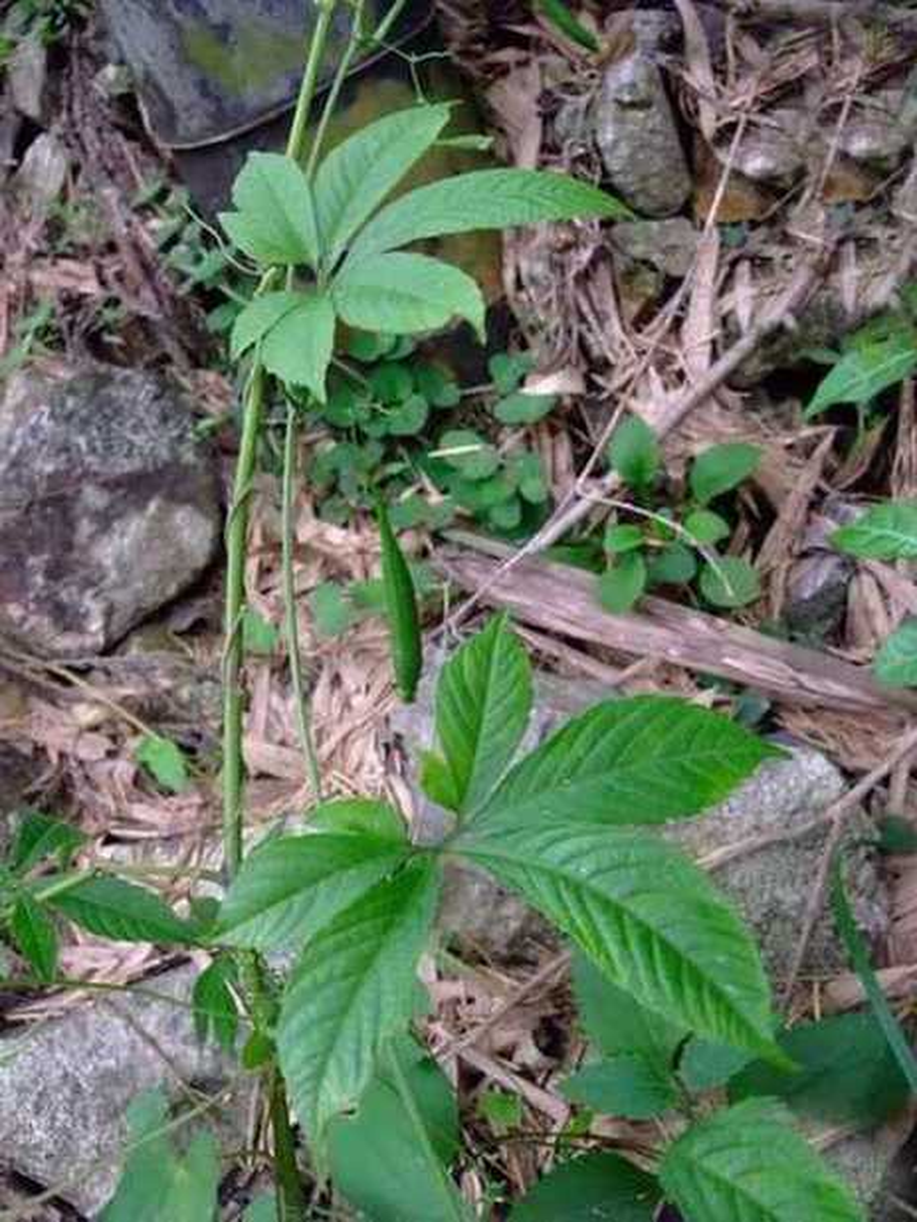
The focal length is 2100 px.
real distance the green plant near (672, 531) to the green leaflet near (638, 921) - 33.3 cm
direct distance the spot at (397, 919)–the gray rock near (640, 137) - 46.4 cm
less depth (the thin green stem near (294, 607) vs the green leaflet near (638, 921)) - the green leaflet
range to the gray rock near (640, 137) - 88.8 cm
camera range to the green plant near (672, 531) - 82.6 cm
measured depth of the spot at (531, 361) - 89.0 cm
the spot at (397, 919) camera range - 52.8 cm
the spot at (902, 759) depth value - 76.0 cm
